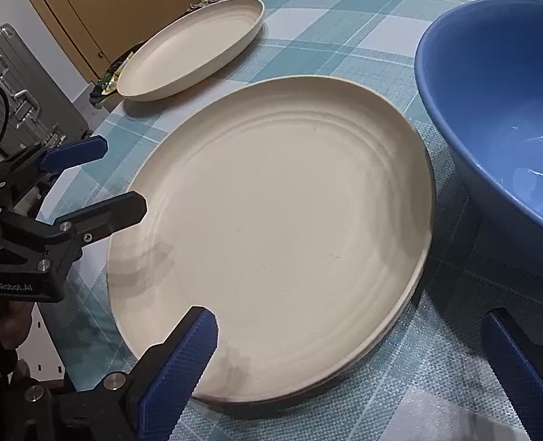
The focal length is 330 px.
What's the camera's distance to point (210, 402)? approximately 129 millimetres
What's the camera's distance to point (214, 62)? approximately 294 millimetres
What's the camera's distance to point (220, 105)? approximately 233 millimetres
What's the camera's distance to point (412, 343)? approximately 138 millimetres
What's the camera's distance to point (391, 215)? approximately 157 millimetres
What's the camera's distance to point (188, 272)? approximately 193 millimetres
